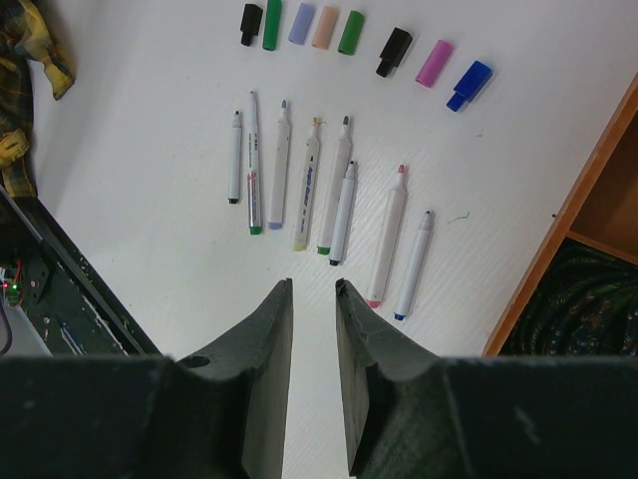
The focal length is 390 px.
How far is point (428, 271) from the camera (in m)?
0.289
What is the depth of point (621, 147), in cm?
22.8
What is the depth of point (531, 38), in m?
0.250
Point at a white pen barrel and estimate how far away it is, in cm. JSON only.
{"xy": [384, 254], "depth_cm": 29.7}
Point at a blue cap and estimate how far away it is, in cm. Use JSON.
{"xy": [479, 72], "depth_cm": 25.7}
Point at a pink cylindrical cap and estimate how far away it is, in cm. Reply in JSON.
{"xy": [437, 60], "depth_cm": 27.3}
